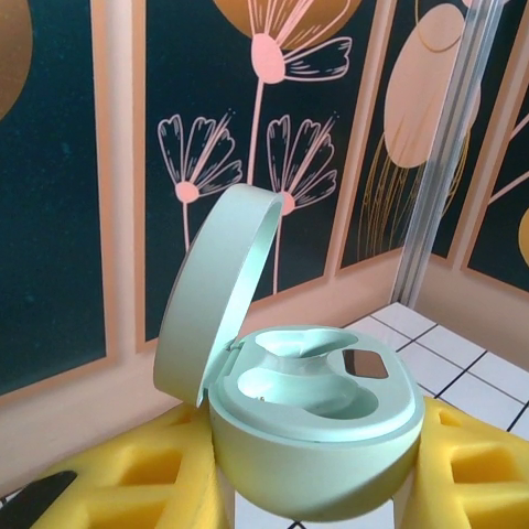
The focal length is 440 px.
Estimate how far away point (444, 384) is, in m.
0.672
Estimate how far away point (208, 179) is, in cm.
45.3
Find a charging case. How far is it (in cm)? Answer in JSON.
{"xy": [310, 462], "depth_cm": 6.4}
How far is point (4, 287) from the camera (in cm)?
34.5
